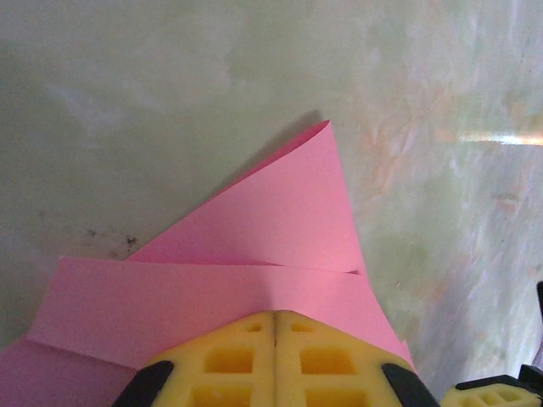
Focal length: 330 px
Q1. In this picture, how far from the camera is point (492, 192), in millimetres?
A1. 213 mm

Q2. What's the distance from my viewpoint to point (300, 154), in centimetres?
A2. 9.0 cm

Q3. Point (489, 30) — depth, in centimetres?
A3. 16.2 cm

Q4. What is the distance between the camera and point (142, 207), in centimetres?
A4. 6.5 cm

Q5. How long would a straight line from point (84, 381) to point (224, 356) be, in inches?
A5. 1.0 in

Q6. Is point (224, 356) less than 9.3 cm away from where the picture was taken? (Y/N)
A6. Y

